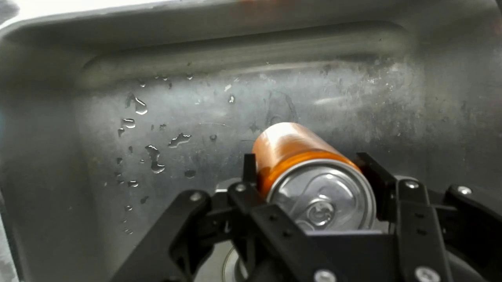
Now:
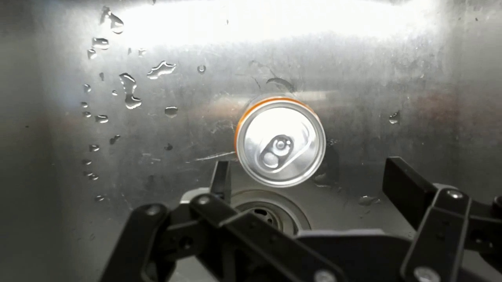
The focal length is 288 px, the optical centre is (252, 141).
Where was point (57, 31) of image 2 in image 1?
[93, 118]
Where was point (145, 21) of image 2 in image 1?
[164, 103]
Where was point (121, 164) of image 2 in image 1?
[150, 218]
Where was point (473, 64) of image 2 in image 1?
[441, 123]
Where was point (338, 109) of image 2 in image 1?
hidden
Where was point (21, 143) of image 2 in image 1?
[74, 217]
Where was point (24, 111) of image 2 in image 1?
[74, 191]
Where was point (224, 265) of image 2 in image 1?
on the gripper
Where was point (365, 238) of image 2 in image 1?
on the gripper
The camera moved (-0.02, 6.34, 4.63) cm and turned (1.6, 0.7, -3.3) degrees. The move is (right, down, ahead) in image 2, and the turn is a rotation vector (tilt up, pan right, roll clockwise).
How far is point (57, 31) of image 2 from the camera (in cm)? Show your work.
Match in image 1: (93, 118)
Lens distortion: small
Without the rotation = (93, 118) rotated by (-1.6, -0.7, 3.3) degrees = (90, 117)
Disparity in y = 117 - 31 = 86 px
Pixels from centre = 117 - 141 = -24 px
Depth = (focal length × move down - pixels from centre × move ahead) / disparity = (288 × 6.34 - (-24) × 4.63) / 86 = (1825.92 - (-111.12)) / 86 = 1937.04 / 86 = 22.5 cm
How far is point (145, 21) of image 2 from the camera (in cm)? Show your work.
Match in image 1: (164, 103)
Lens distortion: small
Without the rotation = (164, 103) rotated by (-1.6, -0.7, 3.3) degrees = (163, 106)
Disparity in y = 106 - 21 = 85 px
Pixels from centre = 106 - 141 = -35 px
Depth = (focal length × move down - pixels from centre × move ahead) / disparity = (288 × 6.34 - (-35) × 4.63) / 85 = (1825.92 - (-162.05)) / 85 = 1987.97 / 85 = 23.4 cm
